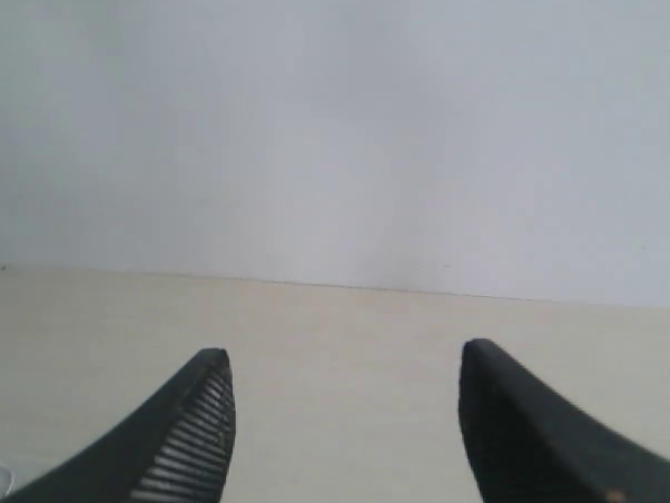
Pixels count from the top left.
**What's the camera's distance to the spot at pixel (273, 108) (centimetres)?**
That's 63.9 cm.

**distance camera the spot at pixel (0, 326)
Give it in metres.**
The camera is 0.774 m from the spot at pixel (0, 326).

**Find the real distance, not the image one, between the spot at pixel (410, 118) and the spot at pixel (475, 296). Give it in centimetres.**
Looks like 25.7 cm.

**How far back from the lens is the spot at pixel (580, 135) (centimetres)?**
55.8 cm from the camera.

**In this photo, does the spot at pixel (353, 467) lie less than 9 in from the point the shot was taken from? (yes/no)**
No

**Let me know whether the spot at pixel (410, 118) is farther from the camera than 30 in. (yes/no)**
No

